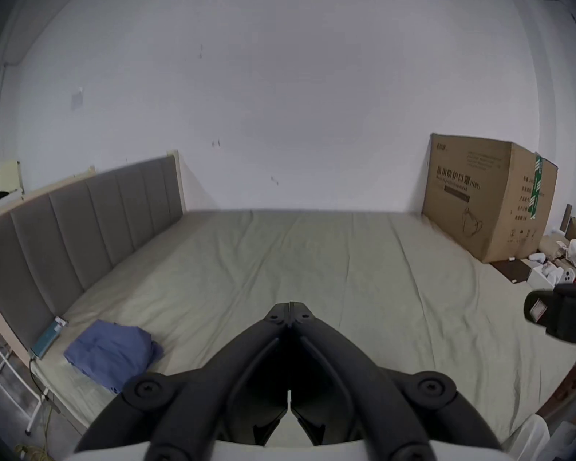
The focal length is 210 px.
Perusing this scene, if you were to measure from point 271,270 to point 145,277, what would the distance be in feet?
1.416

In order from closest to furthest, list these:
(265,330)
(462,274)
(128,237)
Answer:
(265,330)
(462,274)
(128,237)

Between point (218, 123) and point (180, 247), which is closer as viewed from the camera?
point (180, 247)

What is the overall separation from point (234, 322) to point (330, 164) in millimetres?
924

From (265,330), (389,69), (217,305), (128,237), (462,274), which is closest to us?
(265,330)

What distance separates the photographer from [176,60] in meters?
0.827

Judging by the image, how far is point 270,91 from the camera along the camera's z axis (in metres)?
0.927

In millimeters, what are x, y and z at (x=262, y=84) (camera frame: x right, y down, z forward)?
(-134, -771, 910)

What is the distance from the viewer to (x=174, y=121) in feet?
3.269

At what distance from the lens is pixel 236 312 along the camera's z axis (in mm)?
479

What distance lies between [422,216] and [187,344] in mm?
1291

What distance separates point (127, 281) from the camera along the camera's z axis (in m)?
0.551

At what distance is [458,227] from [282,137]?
1016mm

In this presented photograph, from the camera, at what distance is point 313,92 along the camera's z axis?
917 millimetres

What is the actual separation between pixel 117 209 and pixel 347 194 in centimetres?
114.4

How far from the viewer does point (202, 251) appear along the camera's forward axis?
2.461ft

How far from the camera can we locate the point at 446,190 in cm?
87.3

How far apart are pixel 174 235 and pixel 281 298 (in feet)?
2.112

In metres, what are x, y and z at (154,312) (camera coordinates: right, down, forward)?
(-0.350, 0.223, 0.449)

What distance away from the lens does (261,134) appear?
40.55 inches

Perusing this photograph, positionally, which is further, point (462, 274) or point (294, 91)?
point (294, 91)

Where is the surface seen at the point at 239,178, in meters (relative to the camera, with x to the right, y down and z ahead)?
(-0.276, -0.295, 1.138)

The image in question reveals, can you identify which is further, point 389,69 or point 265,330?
point 389,69
